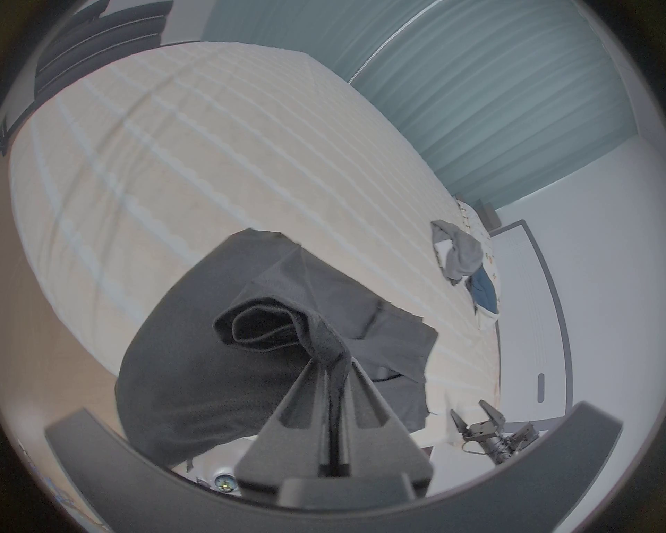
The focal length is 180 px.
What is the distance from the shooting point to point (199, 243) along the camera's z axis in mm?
163

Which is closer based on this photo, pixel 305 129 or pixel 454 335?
pixel 305 129

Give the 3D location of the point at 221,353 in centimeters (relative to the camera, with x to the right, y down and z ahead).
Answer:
(-9.8, 7.6, 13.5)

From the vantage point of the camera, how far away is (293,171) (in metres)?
0.280

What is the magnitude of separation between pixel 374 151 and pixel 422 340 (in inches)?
22.11

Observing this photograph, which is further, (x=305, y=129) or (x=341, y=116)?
(x=341, y=116)

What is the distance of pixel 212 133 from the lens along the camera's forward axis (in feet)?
0.683

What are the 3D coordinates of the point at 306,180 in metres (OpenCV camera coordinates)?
(-0.044, -0.149, 0.290)

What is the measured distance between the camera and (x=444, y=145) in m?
1.102

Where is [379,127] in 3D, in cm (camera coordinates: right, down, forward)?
(22.5, -65.5, 69.8)

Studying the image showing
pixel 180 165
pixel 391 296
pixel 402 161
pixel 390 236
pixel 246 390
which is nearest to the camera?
pixel 246 390

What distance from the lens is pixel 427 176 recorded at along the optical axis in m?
0.881

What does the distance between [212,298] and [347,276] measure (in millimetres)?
178

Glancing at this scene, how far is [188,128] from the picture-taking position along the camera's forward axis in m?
0.185

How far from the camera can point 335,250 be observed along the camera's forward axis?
278mm

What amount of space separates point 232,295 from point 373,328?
19.4cm

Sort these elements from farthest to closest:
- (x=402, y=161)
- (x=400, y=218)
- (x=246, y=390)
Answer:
(x=402, y=161) > (x=400, y=218) > (x=246, y=390)

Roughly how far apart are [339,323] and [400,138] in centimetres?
111.9

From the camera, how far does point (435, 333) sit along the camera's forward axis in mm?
358

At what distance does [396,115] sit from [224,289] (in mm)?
1566

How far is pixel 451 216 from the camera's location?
891 millimetres

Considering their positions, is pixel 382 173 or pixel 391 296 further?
pixel 382 173

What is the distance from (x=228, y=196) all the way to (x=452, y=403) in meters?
0.670
